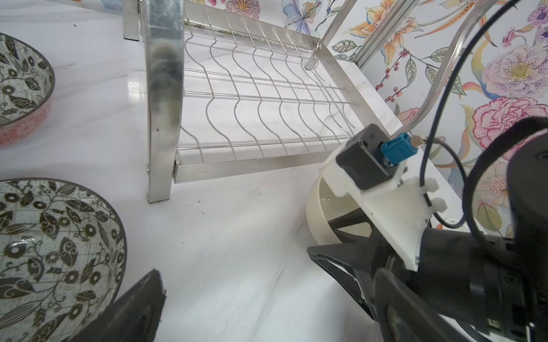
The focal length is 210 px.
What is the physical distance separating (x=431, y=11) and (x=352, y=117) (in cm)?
40.6

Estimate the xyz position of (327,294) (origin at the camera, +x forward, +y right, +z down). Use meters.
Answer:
(0.264, 0.064, 0.137)

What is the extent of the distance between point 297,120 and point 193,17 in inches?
9.42

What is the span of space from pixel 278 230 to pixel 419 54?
677 millimetres

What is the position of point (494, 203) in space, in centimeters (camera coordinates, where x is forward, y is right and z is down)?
(56.6, 56.1, 7.6)

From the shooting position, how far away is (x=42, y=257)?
0.163m

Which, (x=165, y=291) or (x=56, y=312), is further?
(x=165, y=291)

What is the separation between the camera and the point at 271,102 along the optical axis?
0.391 m

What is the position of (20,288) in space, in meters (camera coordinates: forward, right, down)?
(0.152, -0.180, 0.078)

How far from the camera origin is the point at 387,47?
0.695m

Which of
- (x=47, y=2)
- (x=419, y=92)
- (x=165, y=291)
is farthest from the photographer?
(x=419, y=92)

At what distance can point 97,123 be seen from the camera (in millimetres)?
238

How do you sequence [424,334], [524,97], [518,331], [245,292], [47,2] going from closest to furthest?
1. [424,334]
2. [518,331]
3. [245,292]
4. [47,2]
5. [524,97]

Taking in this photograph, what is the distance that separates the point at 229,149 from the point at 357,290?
0.703ft

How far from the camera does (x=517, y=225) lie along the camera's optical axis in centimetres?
10.1

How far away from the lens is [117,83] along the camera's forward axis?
0.274 m

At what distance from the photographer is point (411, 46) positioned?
64.3cm

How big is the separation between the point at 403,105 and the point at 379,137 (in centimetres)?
64.0

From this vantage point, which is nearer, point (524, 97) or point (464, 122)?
point (524, 97)

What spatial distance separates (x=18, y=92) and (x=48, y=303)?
0.191 m

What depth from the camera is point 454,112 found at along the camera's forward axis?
1.930 feet

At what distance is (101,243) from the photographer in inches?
6.69

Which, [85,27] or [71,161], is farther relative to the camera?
[85,27]
